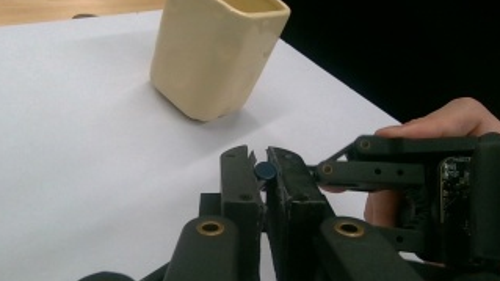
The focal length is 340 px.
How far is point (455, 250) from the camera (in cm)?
14.0
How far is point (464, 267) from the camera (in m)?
0.137
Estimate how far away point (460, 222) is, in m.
0.143
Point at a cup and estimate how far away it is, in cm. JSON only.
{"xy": [217, 47], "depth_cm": 26.1}
